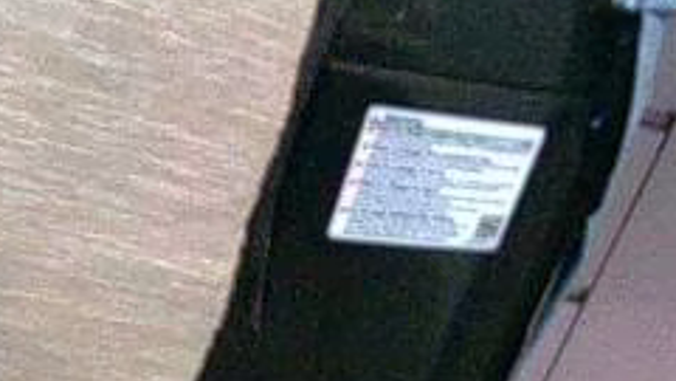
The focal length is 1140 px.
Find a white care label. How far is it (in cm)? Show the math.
Position in the image: (432, 182)
Edge pixels: (429, 247), (446, 112)
Apparent size = √((446 - 429)² + (247 - 112)²) = 136 px
Real size ≈ 4.5 cm
Distance = focal length × real size / apparent size = 1140 × 4.5 / 136 = 37.7 cm
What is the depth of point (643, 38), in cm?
36.1
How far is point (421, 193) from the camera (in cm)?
35.7
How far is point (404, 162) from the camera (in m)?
0.350
